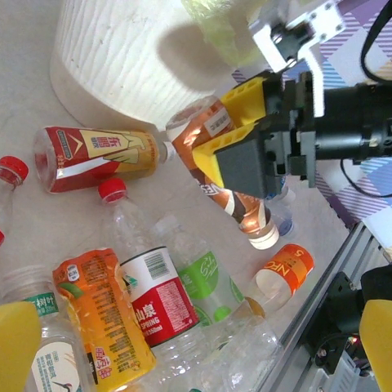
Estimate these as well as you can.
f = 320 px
measured depth of the orange bottle at [92, 314] (cm) = 28.7
the orange bottle at [92, 314] horizontal offset from tool tip (cm; count right as positive) = -9.5
